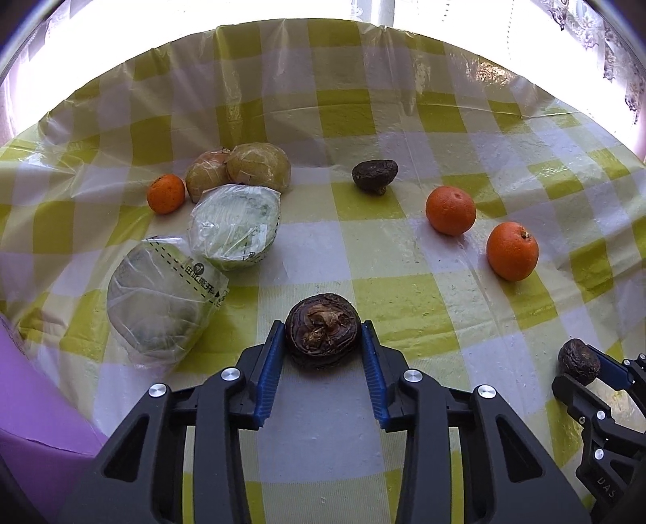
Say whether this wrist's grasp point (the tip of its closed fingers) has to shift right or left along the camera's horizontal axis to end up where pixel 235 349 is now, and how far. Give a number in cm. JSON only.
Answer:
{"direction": "left", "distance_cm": 4.8}

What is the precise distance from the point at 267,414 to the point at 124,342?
0.094 m

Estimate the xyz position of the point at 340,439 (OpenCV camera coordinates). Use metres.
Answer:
(0.007, 0.080, 0.096)

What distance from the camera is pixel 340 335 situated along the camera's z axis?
10.8 centimetres

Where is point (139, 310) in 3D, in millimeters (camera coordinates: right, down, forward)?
(-93, 22, 98)

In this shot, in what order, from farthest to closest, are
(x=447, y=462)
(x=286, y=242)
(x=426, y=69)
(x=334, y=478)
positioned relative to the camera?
(x=426, y=69) → (x=286, y=242) → (x=334, y=478) → (x=447, y=462)

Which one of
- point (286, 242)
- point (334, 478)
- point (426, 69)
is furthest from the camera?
point (426, 69)

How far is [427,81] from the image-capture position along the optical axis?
0.212 metres

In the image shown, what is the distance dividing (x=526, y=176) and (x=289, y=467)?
1.051 feet

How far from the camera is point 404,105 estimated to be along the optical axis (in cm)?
22.4

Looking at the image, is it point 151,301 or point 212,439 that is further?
point 151,301

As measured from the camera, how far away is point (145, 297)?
10.0cm

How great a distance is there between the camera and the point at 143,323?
9.8cm

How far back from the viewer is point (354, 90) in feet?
0.706

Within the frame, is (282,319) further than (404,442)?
Yes

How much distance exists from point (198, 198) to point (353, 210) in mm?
139

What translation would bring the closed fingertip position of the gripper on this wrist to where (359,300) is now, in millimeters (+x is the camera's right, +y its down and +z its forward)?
(21, -15, 15)

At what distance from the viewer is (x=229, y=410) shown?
0.201 ft

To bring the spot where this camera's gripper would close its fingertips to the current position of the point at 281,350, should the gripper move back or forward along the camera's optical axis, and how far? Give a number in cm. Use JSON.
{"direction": "back", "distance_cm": 2.4}

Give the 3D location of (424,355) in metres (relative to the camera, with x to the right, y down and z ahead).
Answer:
(0.055, 0.048, 0.123)

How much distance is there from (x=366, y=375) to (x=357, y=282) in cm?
6.6

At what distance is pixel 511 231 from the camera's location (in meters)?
0.141

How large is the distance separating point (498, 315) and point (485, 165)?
6.82 inches

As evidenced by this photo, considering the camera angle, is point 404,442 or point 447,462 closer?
point 447,462

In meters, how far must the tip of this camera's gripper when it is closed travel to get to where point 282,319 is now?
0.025

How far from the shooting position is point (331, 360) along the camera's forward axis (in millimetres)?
109

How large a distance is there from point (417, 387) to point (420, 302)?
0.084 m
